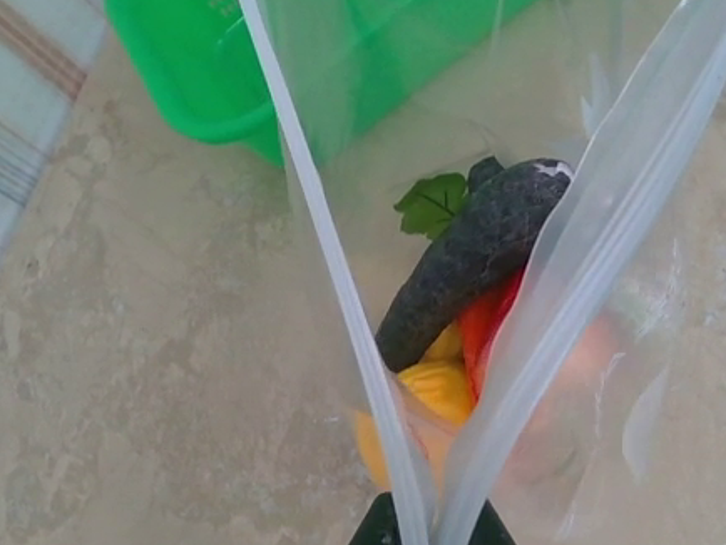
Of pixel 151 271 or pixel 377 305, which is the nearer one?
pixel 377 305

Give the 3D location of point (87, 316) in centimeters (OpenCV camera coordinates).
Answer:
(-21.4, 3.5, 52.7)

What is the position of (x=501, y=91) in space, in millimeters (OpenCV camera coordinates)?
(99, -129, 462)

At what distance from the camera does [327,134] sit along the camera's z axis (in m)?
0.497

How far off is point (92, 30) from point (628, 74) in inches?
21.92

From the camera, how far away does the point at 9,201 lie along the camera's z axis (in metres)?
0.642

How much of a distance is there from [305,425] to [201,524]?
0.291 ft

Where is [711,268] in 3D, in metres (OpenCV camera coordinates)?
(0.194, -0.002, 0.347)

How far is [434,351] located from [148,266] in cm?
28.2

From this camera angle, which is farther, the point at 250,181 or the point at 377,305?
the point at 250,181

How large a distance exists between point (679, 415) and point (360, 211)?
0.248 meters

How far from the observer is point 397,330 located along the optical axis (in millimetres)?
327

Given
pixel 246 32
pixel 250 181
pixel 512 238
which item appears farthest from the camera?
pixel 246 32

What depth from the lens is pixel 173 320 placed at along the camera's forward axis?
49.0 cm

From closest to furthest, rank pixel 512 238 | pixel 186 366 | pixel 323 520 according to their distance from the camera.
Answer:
pixel 512 238, pixel 323 520, pixel 186 366

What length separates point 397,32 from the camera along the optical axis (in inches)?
18.55

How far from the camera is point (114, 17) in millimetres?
511

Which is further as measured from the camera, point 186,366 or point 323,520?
point 186,366

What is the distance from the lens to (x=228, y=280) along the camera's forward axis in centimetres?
48.5

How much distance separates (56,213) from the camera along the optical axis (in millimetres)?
602

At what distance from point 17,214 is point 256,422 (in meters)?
0.380

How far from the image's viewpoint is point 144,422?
1.509 ft

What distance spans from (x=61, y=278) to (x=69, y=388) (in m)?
0.105
